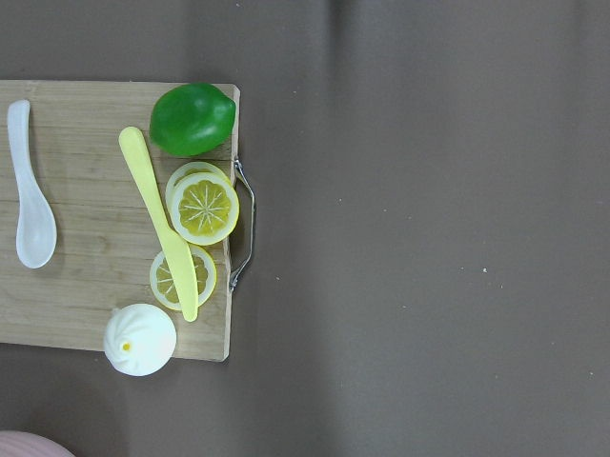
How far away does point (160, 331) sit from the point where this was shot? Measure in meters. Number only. 0.361
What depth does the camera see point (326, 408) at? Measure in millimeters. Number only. 391
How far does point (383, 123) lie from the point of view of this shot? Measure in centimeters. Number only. 37.7
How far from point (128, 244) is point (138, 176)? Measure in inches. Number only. 2.4
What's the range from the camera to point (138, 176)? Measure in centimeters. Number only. 37.4
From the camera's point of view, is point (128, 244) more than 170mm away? yes
